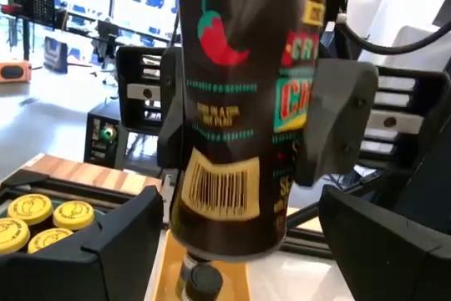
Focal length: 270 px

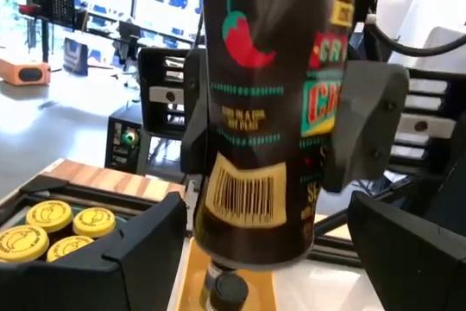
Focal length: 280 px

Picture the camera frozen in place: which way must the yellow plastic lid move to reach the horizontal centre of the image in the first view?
right
